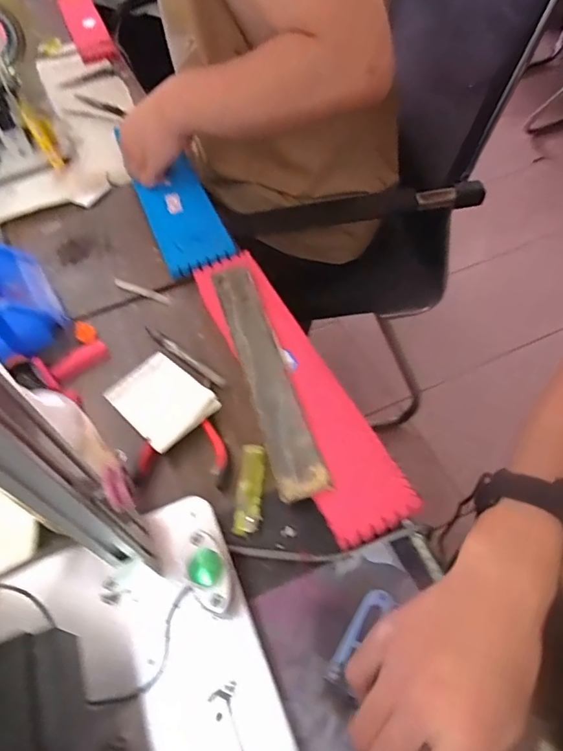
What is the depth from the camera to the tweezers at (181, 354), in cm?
52.5
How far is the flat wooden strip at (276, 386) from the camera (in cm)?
49.8
